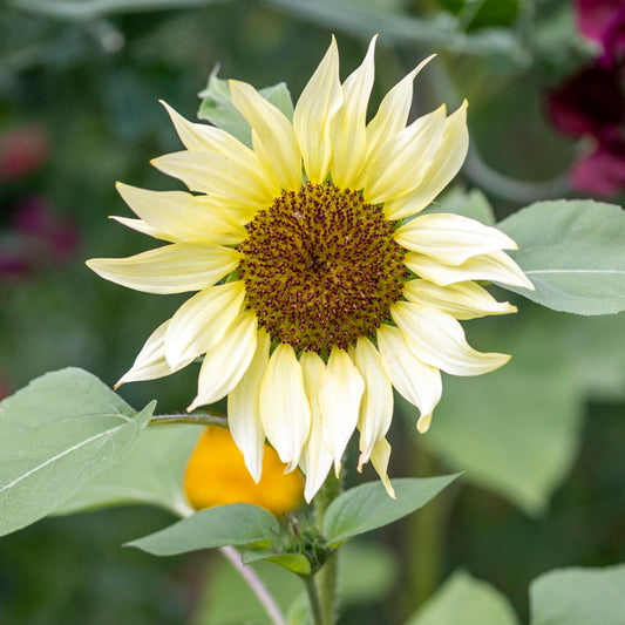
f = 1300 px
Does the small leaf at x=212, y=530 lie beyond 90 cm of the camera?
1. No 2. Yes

1. No

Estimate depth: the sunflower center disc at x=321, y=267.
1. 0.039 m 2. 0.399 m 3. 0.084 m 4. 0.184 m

2. 0.399 m

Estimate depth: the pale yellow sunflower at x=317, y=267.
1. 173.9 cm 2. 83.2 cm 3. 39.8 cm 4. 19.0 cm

3. 39.8 cm

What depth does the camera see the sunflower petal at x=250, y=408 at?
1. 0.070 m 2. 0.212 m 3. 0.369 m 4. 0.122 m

3. 0.369 m

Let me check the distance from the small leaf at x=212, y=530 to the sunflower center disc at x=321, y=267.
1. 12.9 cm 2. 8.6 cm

2. 8.6 cm

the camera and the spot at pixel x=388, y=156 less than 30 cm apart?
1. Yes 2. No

2. No

